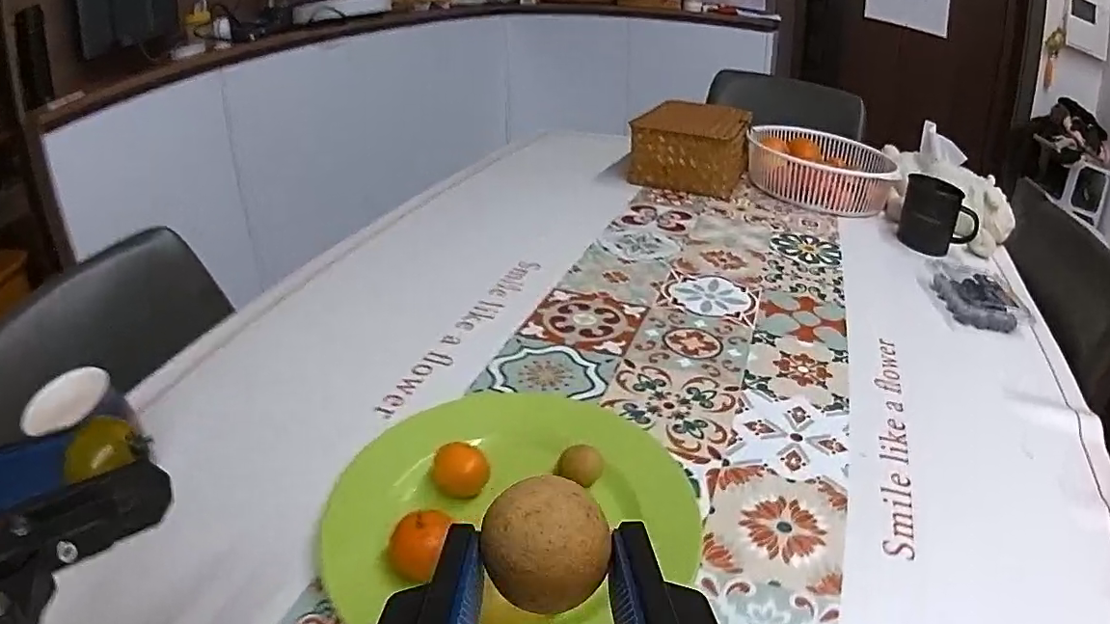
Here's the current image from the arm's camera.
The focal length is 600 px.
Ranking the plate and the brown round fruit by depth, the farther comes out as the plate.
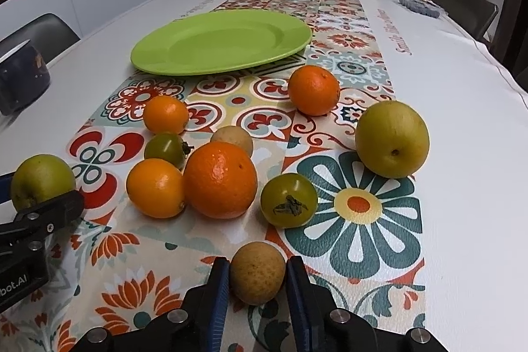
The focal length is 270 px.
Ranking the small round brown fruit at (257, 276) and the green tomato-like fruit at (288, 200) by depth, the farther comes out as the green tomato-like fruit.
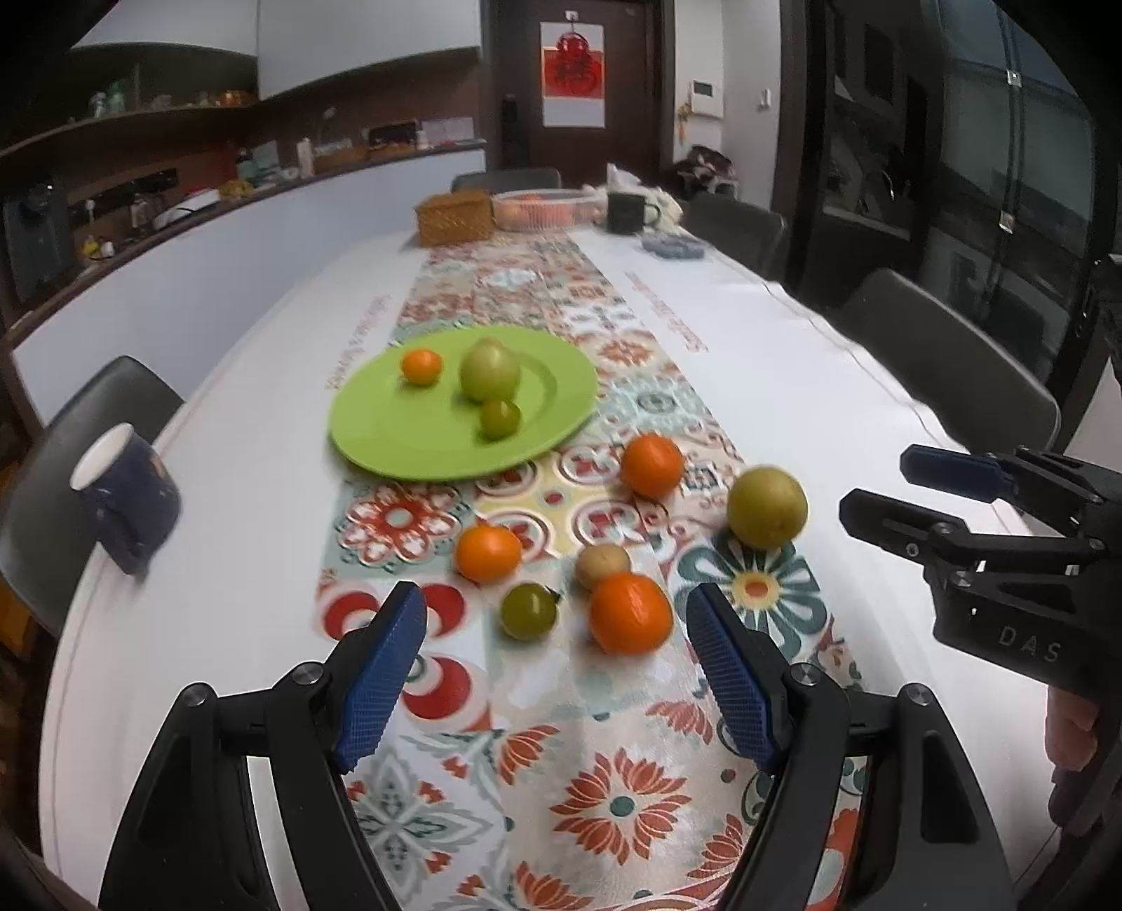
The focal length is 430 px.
Ranking the green apple and the tan fruit at (604, 566) by depth, the farther comes out as the green apple.
